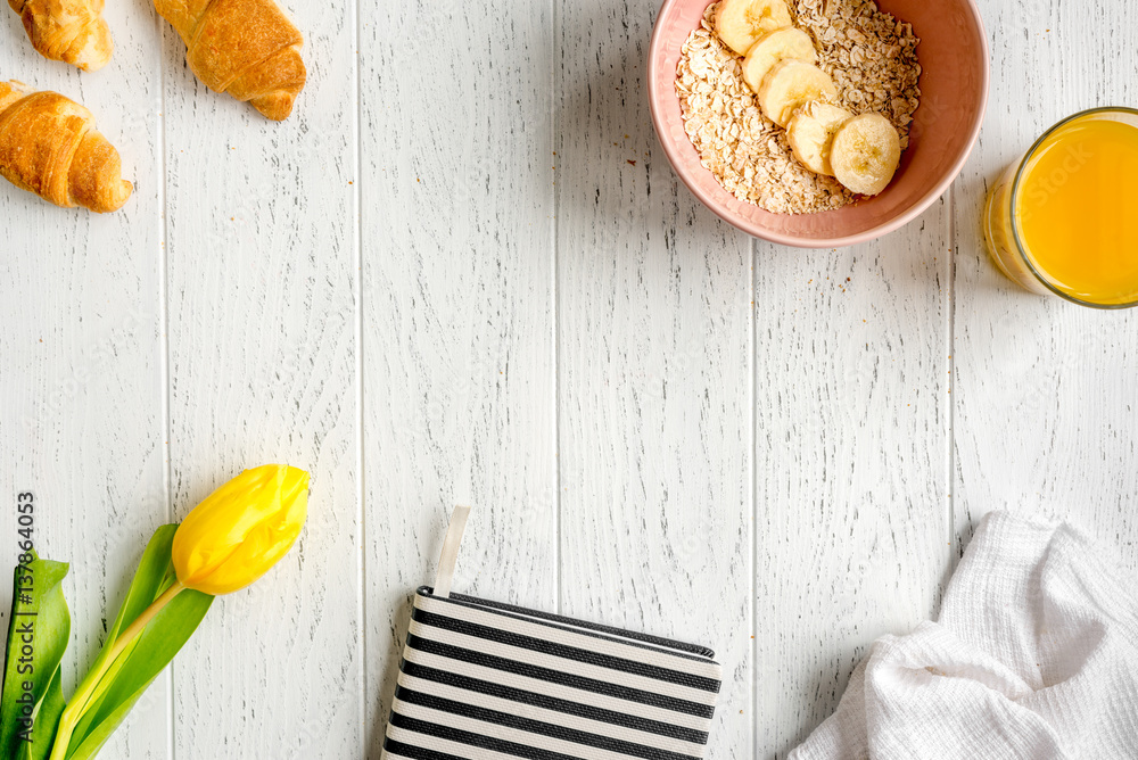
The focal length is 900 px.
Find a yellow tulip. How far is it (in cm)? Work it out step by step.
Position in the image: (241, 529)
Opposite edges: (180, 583), (306, 472)
Apparent span = √((306 - 180)² + (583 - 472)²) = 168 px
Actual span ≈ 6.8 cm
Depth = focal length · actual span / apparent span = 900 · 6.8 / 168 = 36.4 cm
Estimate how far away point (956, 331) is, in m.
0.394
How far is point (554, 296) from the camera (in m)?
0.393
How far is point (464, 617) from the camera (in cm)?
37.9
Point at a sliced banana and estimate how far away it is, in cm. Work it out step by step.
Position in the image: (866, 154)
Opposite edges: (859, 192), (873, 114)
Apparent span = √((873 - 859)² + (192 - 114)²) = 79 px
Actual span ≈ 3.1 cm
Depth = focal length · actual span / apparent span = 900 · 3.1 / 79 = 35.3 cm
